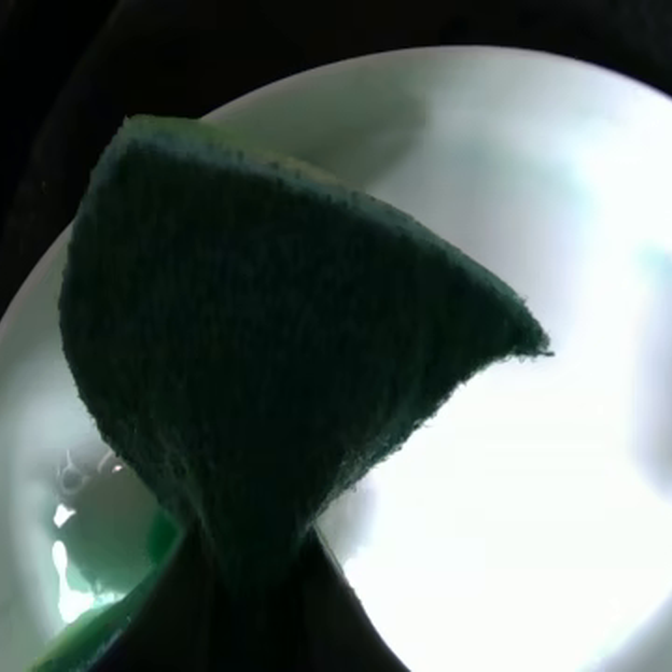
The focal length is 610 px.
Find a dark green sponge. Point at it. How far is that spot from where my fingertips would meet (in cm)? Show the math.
Where the fingertips would meet: at (244, 551), depth ≈ 9.5 cm
Dark green sponge: at (266, 320), depth ≈ 8.3 cm
Ahead = object depth - fingertip depth = 8.3 - 9.5 = -1.2 cm
Right of the fingertips ≈ 0.3 cm
Down from the fingertips ≈ -3.6 cm
Straight-line distance = sqrt(ahead^2 + right^2 + down^2) = sqrt((-1.2)^2 + 0.3^2 + (-3.6)^2) = 3.8 cm
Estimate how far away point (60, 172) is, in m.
0.12
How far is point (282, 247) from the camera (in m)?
0.08
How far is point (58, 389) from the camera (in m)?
0.12
